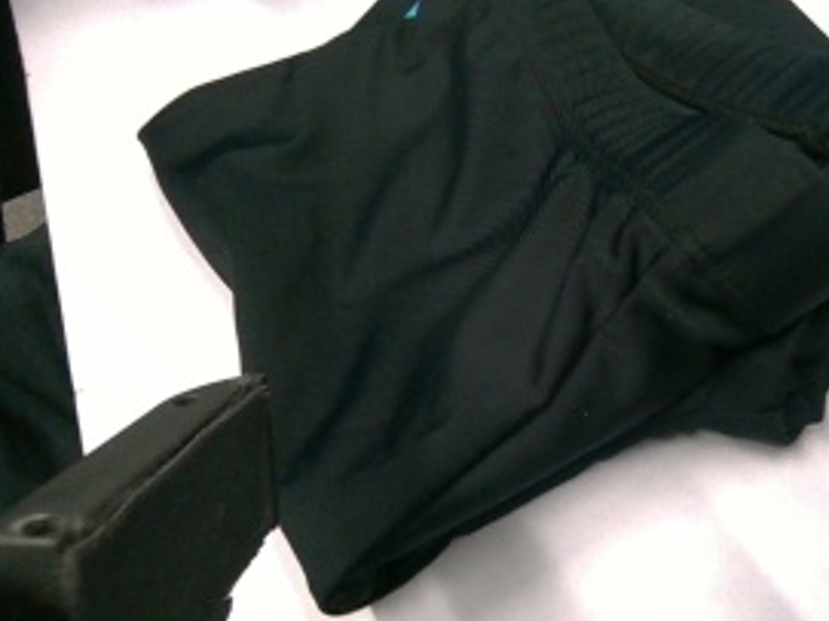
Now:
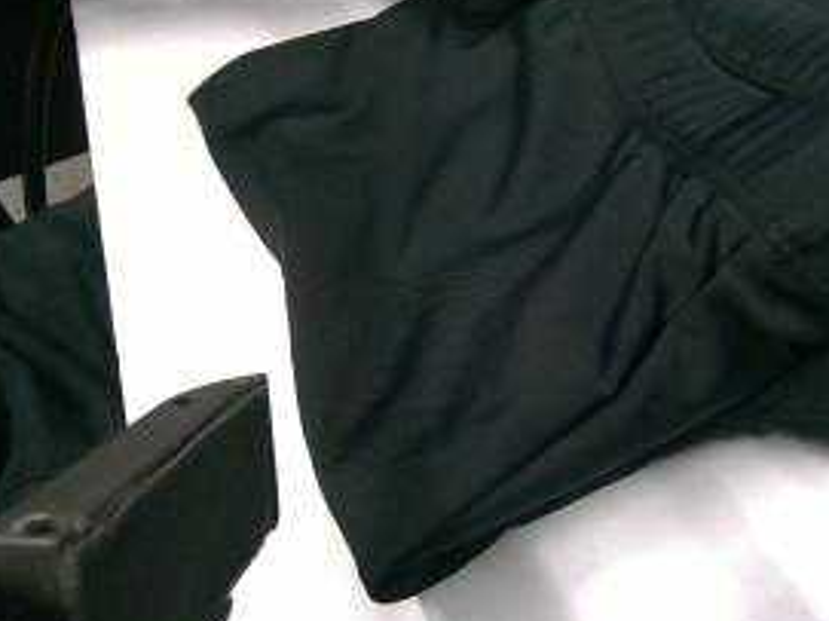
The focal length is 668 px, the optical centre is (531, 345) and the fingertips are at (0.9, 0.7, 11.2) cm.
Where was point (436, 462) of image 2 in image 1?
[379, 476]
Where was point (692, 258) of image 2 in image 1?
[616, 270]
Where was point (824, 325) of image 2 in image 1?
[741, 328]
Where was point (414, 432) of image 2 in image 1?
[358, 449]
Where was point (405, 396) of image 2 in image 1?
[350, 415]
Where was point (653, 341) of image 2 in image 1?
[581, 350]
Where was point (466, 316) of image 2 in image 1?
[410, 335]
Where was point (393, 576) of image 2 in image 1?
[341, 588]
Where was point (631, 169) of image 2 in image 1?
[563, 187]
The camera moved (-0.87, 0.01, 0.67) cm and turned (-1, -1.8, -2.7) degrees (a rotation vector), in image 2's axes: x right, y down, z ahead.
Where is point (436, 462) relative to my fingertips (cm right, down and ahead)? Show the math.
Match in image 1: (379, 476)
Lens distortion: small
Corrected for the turn = (379, 476) rotated by (1, 1.8, 2.7) degrees = (396, 456)
Disparity in x = 396 - 436 = -40 px
Pixels from centre = 396 - 531 = -135 px
Depth = (focal length * move right - pixels from centre * move ahead) / disparity = (668 * (-0.87) - (-135) * 0.67) / (-40) = (-581.16 - (-90.45)) / (-40) = -490.71 / (-40) = 12.3 cm
Right of the camera = (x - centre x) * depth / focal length = (436 - 531) * 12.3 / 668 = -1.7 cm
Down from the camera = (y - centre y) * depth / focal length = (462 - 345) * 12.3 / 668 = 2.2 cm
Offset = (right, down, depth) - fingertips = (-1.7, 2.2, 12.3) - (0.9, 0.7, 11.2) = (-2.6, 1.5, 1.1) cm
Would the fingertips close on that exact spot? maybe
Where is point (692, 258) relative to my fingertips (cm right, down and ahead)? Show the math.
Match in image 1: (616, 270)
Lens distortion: small
Corrected for the turn = (616, 270) rotated by (1, 1.8, 2.7) degrees = (641, 262)
Disparity in x = 641 - 692 = -51 px
Pixels from centre = 641 - 531 = 110 px
Depth = (focal length * move right - pixels from centre * move ahead) / disparity = (668 * (-0.87) - 110 * 0.67) / (-51) = (-581.16 - 73.7) / (-51) = -654.86 / (-51) = 12.8 cm
Right of the camera = (x - centre x) * depth / focal length = (692 - 531) * 12.8 / 668 = 3.1 cm
Down from the camera = (y - centre y) * depth / focal length = (258 - 345) * 12.8 / 668 = -1.7 cm
Offset = (right, down, depth) - fingertips = (3.1, -1.7, 12.8) - (0.9, 0.7, 11.2) = (2.2, -2.4, 1.6) cm
Would the fingertips close on that exact spot? no
